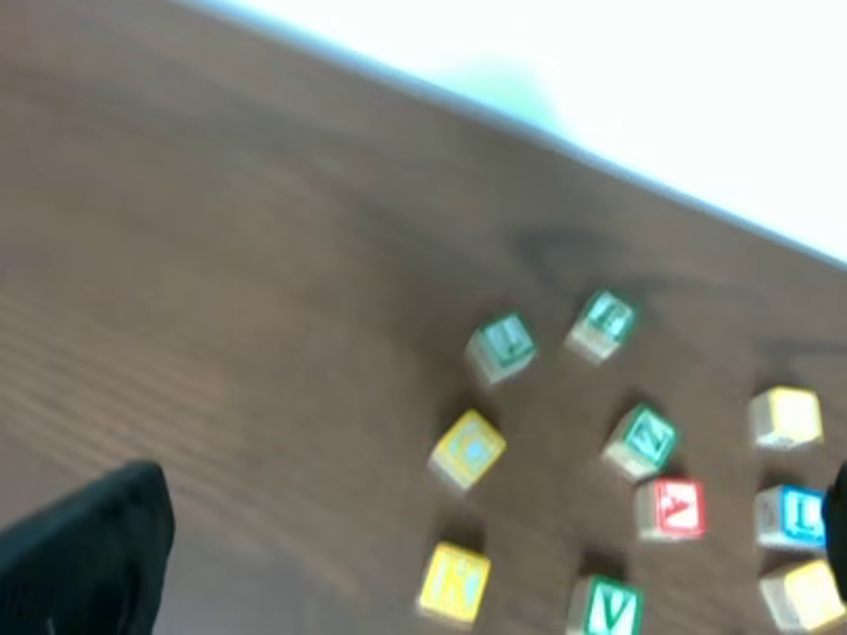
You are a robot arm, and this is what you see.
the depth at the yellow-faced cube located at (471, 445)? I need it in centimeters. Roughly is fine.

I'd say 39 centimeters.

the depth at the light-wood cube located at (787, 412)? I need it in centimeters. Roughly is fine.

I'd say 44 centimeters.

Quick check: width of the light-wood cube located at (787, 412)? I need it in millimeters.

It measures about 42 millimeters.

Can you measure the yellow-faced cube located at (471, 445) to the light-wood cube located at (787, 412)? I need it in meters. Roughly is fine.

Around 0.21 meters, point to point.

